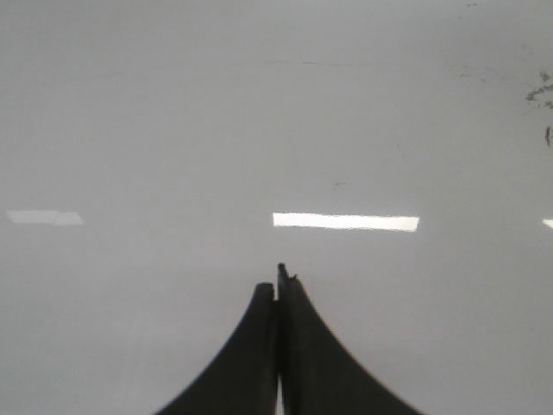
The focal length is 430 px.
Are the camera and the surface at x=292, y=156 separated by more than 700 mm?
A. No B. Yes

A. No

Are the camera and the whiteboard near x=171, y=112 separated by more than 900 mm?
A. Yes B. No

B. No

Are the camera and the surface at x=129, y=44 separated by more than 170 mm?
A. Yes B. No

A. Yes

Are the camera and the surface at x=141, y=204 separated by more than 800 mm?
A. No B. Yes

A. No

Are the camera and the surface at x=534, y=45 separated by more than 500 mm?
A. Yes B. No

B. No

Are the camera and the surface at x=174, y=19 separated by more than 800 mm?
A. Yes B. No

B. No

